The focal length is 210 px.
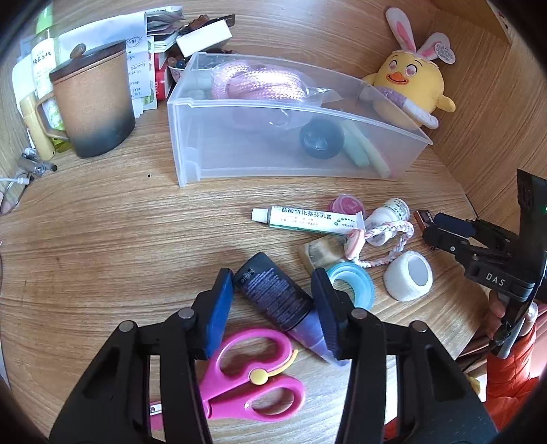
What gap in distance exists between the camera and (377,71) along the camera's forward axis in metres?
0.35

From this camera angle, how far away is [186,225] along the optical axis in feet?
0.47

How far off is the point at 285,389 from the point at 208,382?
0.04 meters

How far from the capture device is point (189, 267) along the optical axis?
5.02 inches

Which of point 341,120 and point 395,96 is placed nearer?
point 341,120

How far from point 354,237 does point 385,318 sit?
71mm

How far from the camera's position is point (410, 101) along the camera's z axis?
0.26m

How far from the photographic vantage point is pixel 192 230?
14.4cm

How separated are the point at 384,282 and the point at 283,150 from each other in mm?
135

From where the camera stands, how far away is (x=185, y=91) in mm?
119

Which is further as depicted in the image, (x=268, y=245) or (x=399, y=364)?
(x=268, y=245)

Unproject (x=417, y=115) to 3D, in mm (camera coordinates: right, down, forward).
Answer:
(248, -181, 266)

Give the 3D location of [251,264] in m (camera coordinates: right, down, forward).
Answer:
(-0.012, 0.025, 0.115)

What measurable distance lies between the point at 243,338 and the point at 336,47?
1.552 feet

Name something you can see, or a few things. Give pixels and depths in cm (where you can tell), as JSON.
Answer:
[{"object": "brown lidded mug", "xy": [92, 102]}, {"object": "blue tape ring", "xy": [352, 283]}, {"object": "white tape roll", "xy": [409, 280], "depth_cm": 12.6}, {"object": "clear plastic bin", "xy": [393, 113]}, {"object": "ointment tube", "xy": [308, 219], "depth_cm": 14.7}, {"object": "purple cap", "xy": [312, 334], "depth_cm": 10.3}]

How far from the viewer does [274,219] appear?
147 millimetres

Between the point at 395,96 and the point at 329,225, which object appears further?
the point at 395,96

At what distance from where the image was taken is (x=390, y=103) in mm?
219
